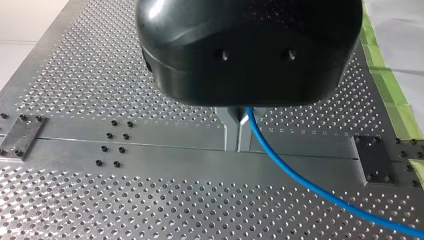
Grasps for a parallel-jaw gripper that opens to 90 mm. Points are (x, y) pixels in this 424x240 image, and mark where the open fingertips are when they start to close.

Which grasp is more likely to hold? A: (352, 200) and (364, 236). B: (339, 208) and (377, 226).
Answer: A

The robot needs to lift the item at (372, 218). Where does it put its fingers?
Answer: [[352, 205], [358, 228]]

